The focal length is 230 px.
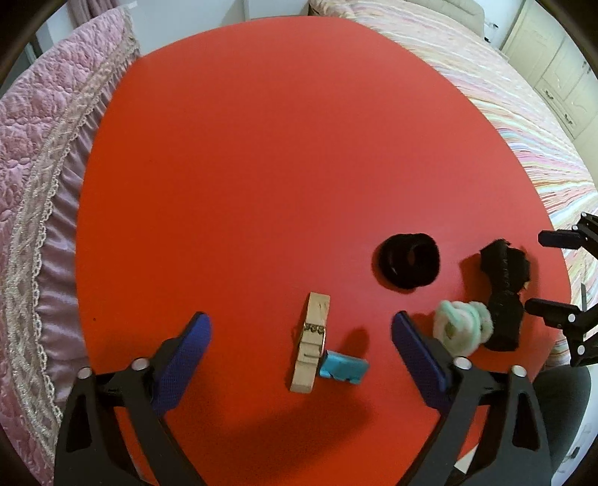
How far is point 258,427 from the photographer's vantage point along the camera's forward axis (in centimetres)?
10.7

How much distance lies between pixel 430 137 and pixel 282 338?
0.225 metres

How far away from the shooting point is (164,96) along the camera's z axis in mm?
193

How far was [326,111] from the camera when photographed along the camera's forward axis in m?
0.183

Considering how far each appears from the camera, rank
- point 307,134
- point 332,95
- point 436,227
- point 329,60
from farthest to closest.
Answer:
point 329,60, point 332,95, point 307,134, point 436,227

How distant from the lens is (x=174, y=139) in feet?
0.554

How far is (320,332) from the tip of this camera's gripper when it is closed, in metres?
0.017

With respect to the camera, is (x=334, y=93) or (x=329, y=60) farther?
(x=329, y=60)

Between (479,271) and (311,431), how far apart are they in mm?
168

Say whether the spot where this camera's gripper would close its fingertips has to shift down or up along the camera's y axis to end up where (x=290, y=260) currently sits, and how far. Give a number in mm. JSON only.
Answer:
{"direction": "up", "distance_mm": 30}

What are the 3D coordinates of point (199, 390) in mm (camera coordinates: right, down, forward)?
(-62, 84, 112)

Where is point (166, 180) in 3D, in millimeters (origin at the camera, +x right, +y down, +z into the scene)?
(-108, -59, 155)

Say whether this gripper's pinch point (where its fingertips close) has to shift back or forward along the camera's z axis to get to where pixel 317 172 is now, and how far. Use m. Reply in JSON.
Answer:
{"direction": "forward", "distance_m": 0.029}

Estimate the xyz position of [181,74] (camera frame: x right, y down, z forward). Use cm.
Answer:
(-16.4, -24.5, 21.1)

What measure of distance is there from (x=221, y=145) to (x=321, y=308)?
0.147 meters

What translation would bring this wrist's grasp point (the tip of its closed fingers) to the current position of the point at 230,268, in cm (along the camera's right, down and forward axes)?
(-4.3, -2.5, 0.6)

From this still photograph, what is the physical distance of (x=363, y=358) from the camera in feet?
0.403

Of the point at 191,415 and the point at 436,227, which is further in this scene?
the point at 436,227

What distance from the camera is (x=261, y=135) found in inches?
6.69

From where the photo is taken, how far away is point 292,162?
162 mm

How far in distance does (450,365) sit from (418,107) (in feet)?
0.854

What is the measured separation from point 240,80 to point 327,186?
0.175 metres

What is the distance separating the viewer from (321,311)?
0.127 meters

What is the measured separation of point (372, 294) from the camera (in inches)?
5.33

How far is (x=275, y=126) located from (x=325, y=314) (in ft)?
0.507

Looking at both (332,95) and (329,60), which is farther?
(329,60)

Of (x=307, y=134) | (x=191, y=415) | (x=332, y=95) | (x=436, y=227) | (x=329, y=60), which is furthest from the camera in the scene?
(x=329, y=60)
